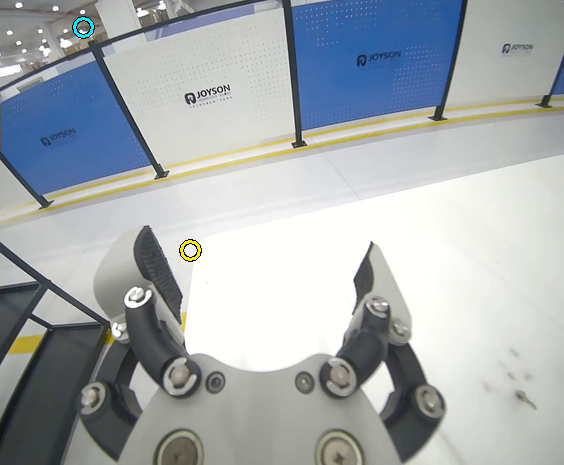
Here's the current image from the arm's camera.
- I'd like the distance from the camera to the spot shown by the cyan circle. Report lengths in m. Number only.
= 1.60
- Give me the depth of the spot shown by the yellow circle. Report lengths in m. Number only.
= 1.41
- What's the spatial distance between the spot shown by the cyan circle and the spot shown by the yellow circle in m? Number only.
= 2.23
